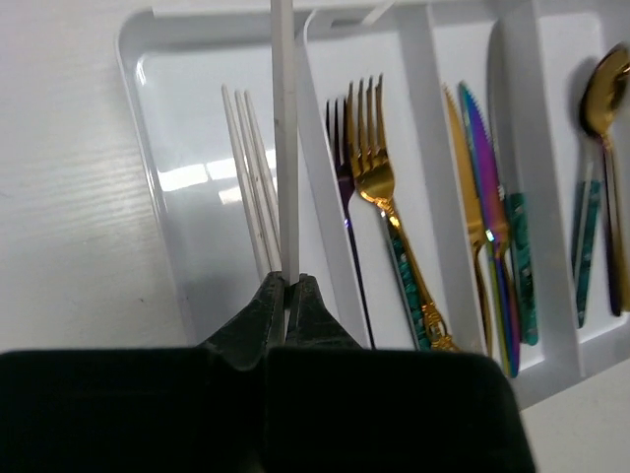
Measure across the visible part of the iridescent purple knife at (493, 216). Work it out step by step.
Physical span ≈ 19.2 cm
Endpoints: (471, 93), (519, 353)
Span in the image = √((519 - 471)² + (353 - 93)²) = 264 px
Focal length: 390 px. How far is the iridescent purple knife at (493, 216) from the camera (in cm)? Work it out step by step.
Distance from the camera = focal length × physical span / span in the image = 390 × 19.2 / 264 = 28.4 cm
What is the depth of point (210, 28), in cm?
19.4
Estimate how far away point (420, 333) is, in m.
0.254
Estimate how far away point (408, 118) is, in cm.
25.1
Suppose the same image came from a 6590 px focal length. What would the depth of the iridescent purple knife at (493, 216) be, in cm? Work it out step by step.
Distance from the camera = focal length × physical span / span in the image = 6590 × 19.2 / 264 = 479.3 cm
